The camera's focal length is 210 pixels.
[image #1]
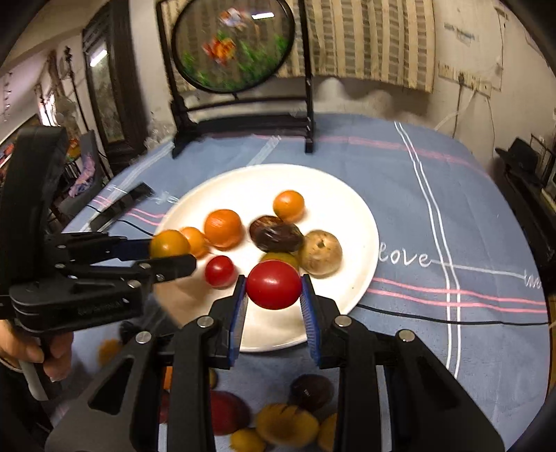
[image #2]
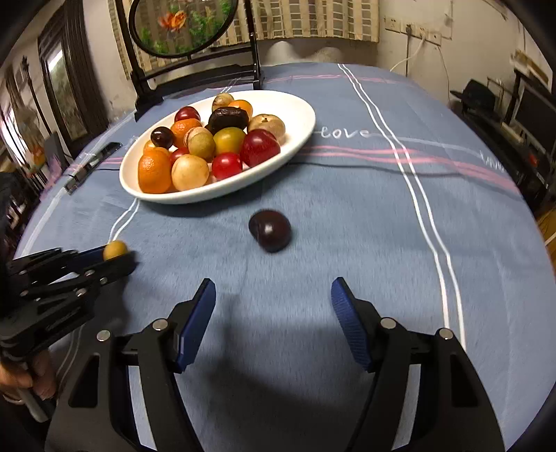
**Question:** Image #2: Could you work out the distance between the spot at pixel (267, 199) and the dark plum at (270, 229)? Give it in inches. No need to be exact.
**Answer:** ~2 inches

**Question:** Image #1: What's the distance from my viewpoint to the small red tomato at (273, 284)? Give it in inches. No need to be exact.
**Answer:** ~4 inches

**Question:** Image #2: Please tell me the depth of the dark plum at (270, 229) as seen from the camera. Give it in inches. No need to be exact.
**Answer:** ~6 inches

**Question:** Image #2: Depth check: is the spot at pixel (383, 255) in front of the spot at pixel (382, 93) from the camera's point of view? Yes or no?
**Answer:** yes

